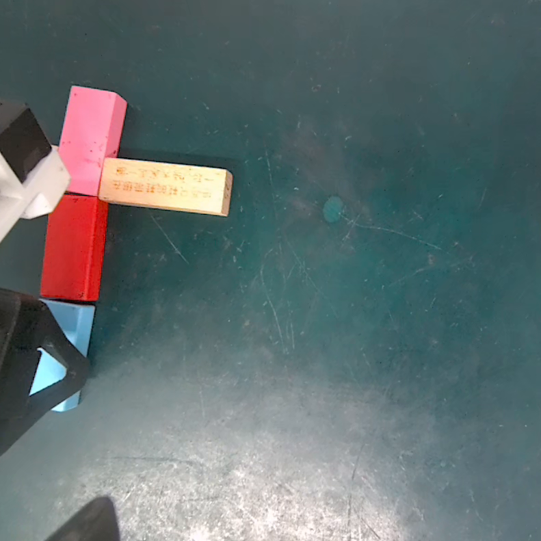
Need the pink block @ <90, 140>'s length. Report lengths in inches. Digits only. 2.4
What is the depth value of the pink block @ <90, 140>? Report lengths in inches. Digits only. 11.1
For my lab report, what is the width of the pink block @ <90, 140>? Report lengths in inches. Digits only. 1.4
Give me the depth of the red block @ <75, 246>. Report lengths in inches. Digits only. 11.1
How far would I have to move to get from the red block @ <75, 246> to the tan wooden bar @ <167, 188> in a straight line? Report lengths in inches. Digits only. 2.6
